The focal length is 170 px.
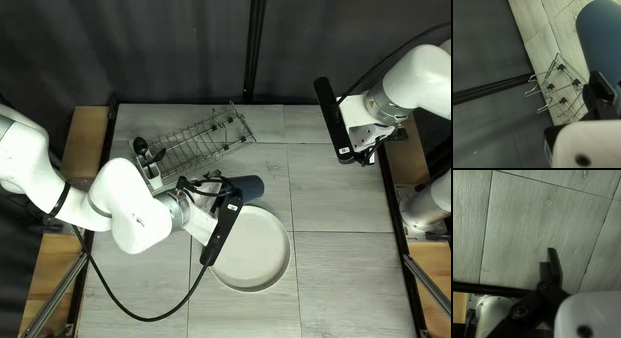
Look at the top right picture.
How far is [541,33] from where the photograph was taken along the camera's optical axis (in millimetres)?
554

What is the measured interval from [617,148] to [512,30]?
26.65 inches

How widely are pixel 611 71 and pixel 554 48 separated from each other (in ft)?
1.355

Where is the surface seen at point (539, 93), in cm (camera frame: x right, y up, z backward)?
(0.9, -3.9, -65.2)

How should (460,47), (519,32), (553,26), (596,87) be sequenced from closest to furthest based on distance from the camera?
(596,87) → (553,26) → (460,47) → (519,32)

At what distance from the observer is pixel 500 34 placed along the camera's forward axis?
67.1 cm

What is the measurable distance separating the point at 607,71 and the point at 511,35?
0.608 meters

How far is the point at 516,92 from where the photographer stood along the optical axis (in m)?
0.647

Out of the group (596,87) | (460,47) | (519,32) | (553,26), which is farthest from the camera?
(519,32)

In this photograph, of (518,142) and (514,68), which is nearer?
(518,142)

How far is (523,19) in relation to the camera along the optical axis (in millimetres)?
606

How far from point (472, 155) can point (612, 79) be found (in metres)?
0.505

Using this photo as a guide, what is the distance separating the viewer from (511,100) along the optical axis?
0.629 meters

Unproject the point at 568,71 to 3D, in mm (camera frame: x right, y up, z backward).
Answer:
(95, 38, -512)

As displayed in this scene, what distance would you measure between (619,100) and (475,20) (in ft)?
2.073

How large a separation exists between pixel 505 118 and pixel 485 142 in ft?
0.333

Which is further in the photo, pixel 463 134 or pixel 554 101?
pixel 554 101

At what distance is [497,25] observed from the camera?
0.672 metres

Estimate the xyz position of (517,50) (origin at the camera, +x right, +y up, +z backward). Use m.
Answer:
(-0.080, 0.136, -0.688)

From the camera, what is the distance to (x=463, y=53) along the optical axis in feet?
1.912

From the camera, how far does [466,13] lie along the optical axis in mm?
611

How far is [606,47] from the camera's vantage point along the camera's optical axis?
14.1 centimetres
